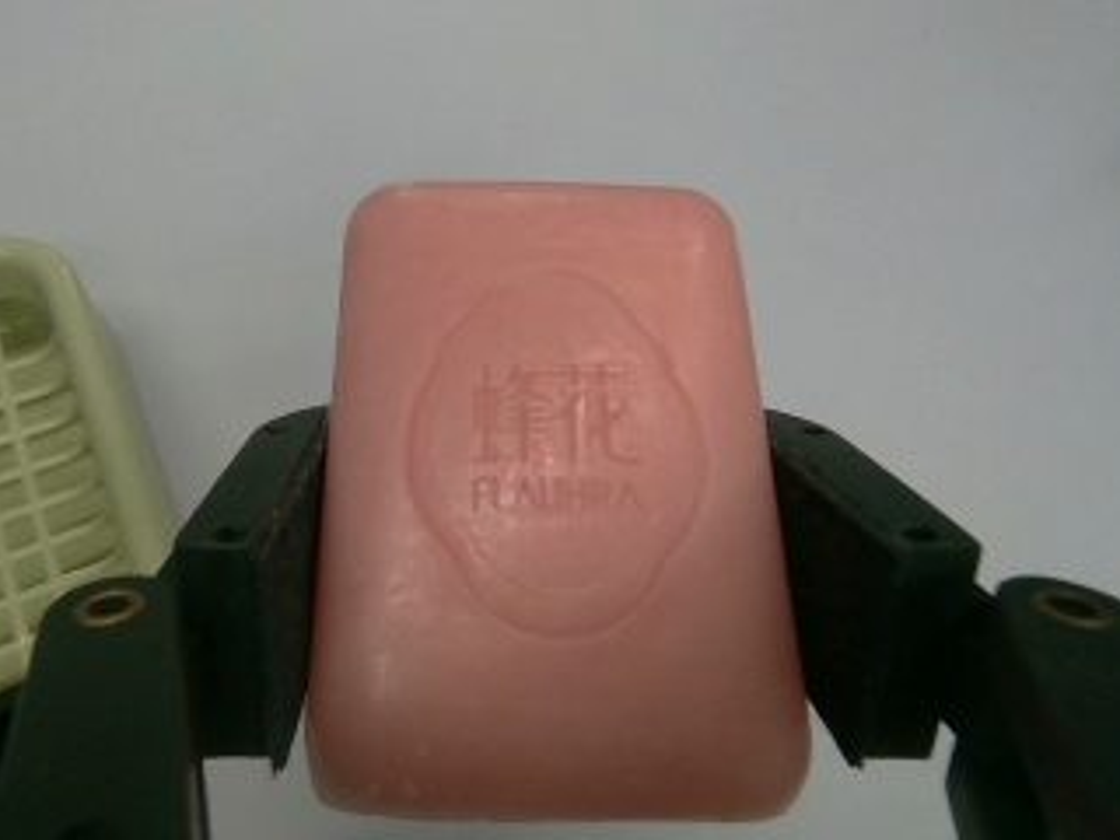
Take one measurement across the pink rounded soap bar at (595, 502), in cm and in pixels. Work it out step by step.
Real size ≈ 4.5 cm
Edges: (327, 502), (771, 502)
Size in pixels = 771 − 327 = 444 px
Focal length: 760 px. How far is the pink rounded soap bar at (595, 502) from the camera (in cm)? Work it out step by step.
Distance = focal length × real size ÷ size in pixels = 760 × 4.5 ÷ 444 = 7.7 cm
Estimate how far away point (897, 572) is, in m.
0.064
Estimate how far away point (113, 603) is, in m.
0.064
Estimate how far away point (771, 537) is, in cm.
7.7
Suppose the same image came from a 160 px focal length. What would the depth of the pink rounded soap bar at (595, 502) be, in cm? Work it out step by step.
Distance = focal length × real size ÷ size in pixels = 160 × 4.5 ÷ 444 = 1.6 cm
